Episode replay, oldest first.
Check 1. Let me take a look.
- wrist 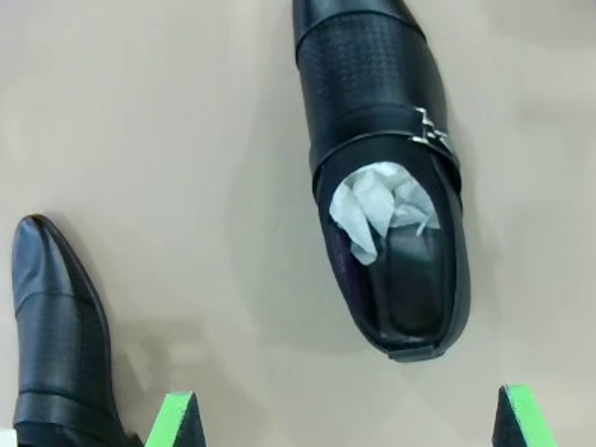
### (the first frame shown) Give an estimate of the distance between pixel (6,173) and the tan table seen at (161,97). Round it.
0.17 metres

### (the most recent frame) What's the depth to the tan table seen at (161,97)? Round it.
0.41 metres

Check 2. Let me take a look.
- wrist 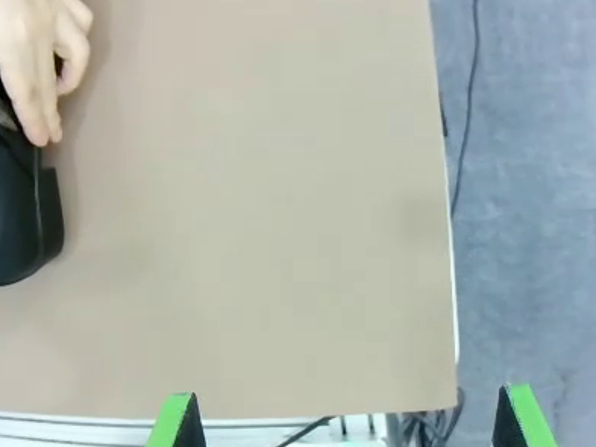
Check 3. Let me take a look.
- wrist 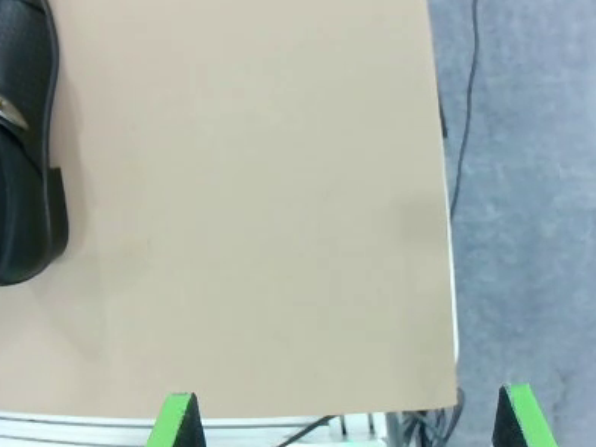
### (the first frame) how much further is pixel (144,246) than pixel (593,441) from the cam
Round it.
0.08 metres

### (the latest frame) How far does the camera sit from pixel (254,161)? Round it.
0.37 metres

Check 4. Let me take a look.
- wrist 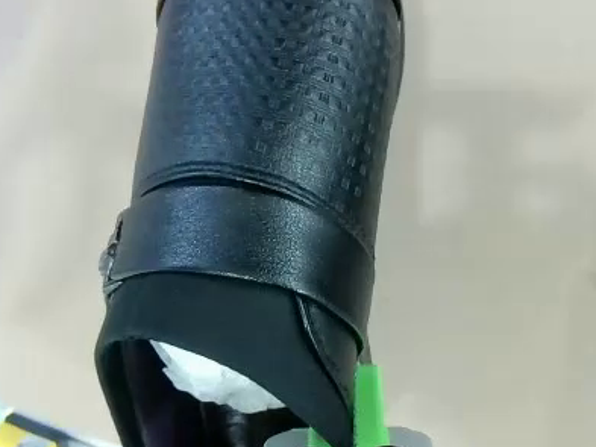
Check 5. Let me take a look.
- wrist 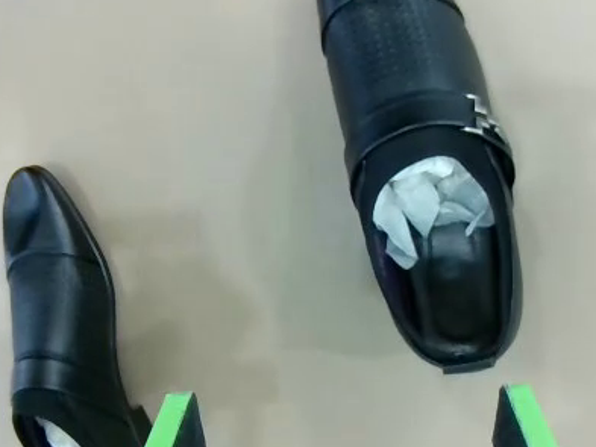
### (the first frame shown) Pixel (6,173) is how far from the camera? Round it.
0.45 metres

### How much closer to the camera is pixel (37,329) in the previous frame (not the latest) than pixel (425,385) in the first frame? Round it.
0.05 metres

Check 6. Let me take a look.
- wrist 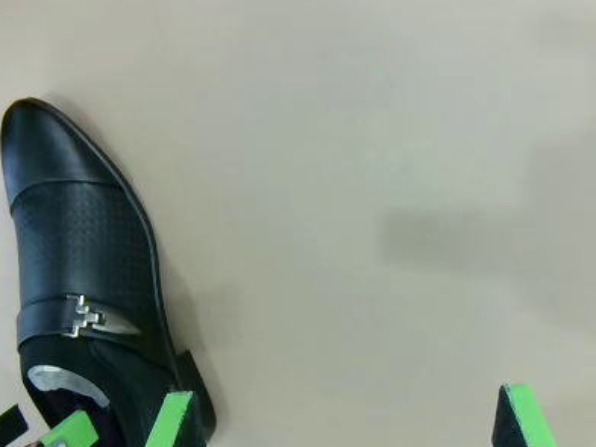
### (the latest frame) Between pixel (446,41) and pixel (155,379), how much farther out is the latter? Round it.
0.05 metres

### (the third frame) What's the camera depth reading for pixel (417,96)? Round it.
0.35 metres

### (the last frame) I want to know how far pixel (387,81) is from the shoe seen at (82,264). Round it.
0.21 metres

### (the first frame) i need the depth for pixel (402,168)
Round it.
0.27 metres

